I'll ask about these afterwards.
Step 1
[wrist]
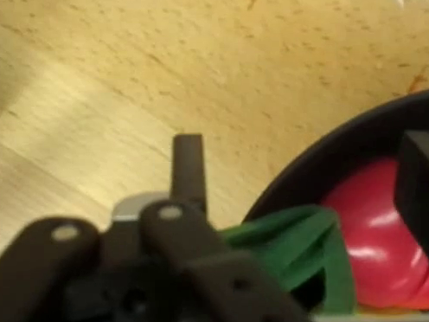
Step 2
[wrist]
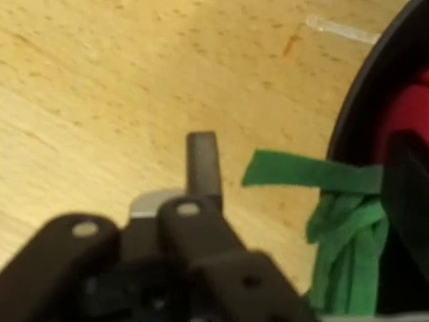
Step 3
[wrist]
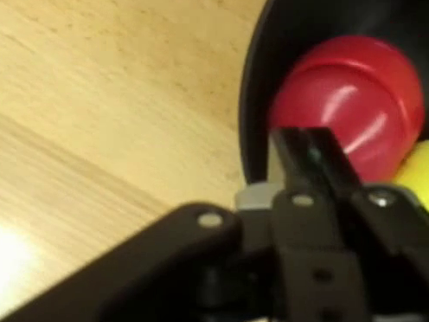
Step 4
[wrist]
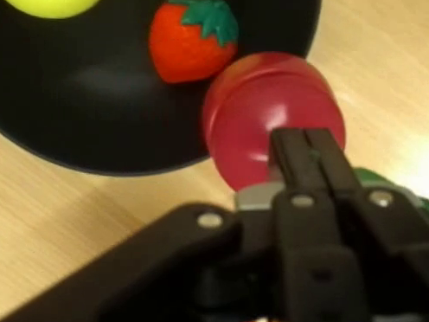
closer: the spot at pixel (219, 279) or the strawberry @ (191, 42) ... spot at pixel (219, 279)
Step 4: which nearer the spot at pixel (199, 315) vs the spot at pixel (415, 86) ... spot at pixel (199, 315)
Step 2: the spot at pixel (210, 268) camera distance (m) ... 0.096
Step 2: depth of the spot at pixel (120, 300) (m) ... 0.114
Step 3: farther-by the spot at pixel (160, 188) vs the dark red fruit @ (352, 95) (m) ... 0.078
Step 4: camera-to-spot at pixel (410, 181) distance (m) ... 0.370
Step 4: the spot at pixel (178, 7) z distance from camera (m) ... 0.299
